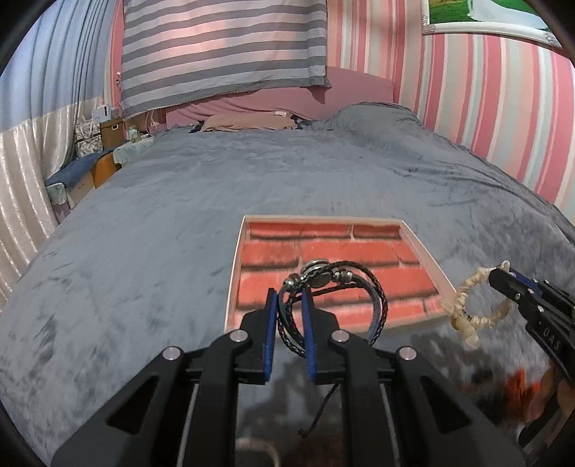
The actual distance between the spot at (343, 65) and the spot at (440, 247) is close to 190 centimetres.
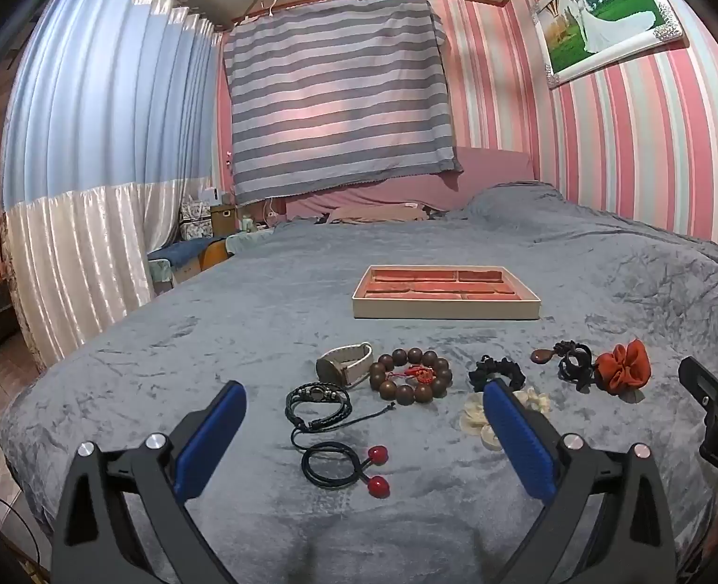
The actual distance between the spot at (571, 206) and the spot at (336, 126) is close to 169 centimetres.
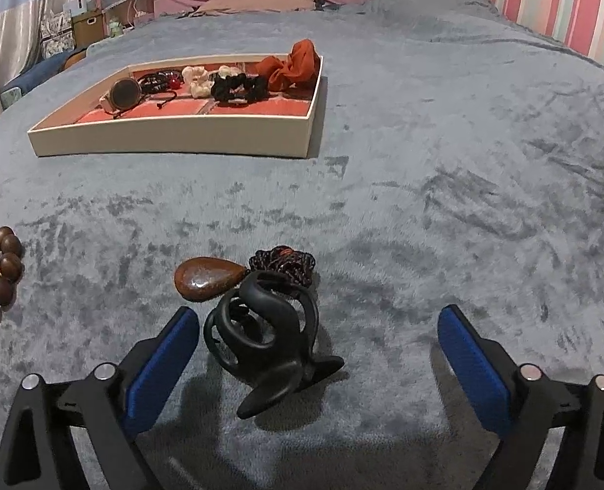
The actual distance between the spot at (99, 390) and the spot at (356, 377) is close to 10 centimetres.
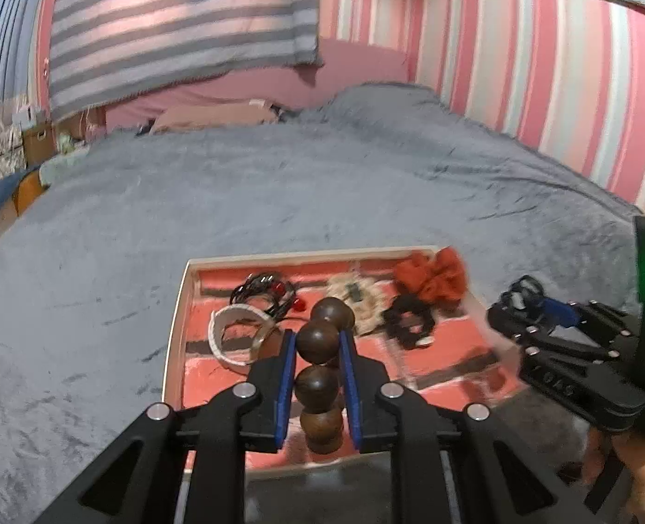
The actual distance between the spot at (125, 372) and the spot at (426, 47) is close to 214 centimetres.
